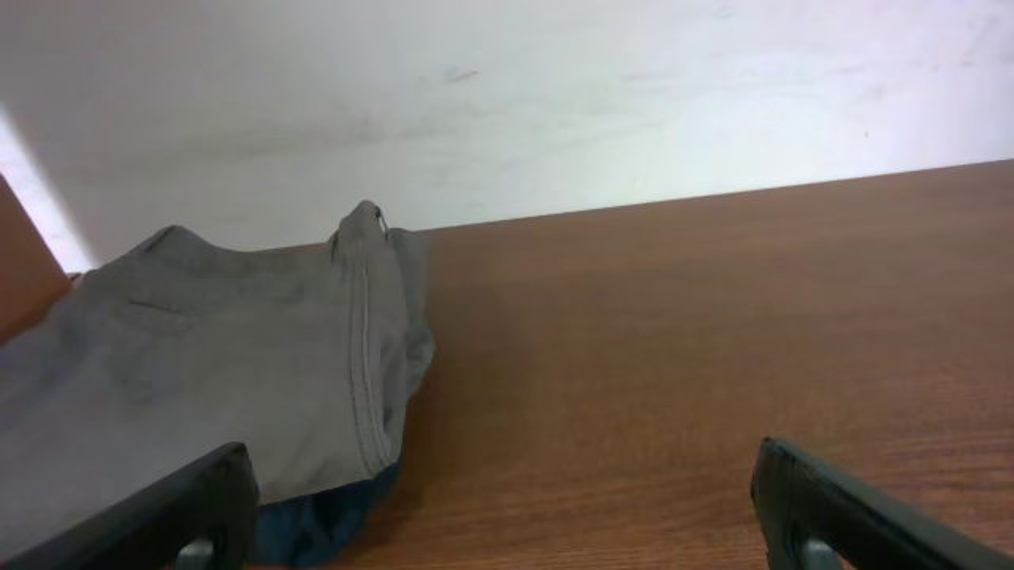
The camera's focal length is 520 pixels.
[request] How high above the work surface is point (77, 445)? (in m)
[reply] 0.091 m.
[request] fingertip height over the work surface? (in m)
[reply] 0.171 m.
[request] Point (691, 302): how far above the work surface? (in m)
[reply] 0.000 m.
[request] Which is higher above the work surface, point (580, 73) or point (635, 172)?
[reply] Point (580, 73).
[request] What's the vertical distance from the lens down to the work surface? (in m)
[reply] 0.247 m.
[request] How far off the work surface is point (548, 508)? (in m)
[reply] 0.000 m.
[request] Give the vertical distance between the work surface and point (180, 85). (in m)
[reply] 0.197 m.
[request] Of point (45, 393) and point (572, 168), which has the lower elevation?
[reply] Point (572, 168).
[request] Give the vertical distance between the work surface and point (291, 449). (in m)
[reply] 0.082 m.
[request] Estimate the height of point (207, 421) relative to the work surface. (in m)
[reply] 0.091 m.
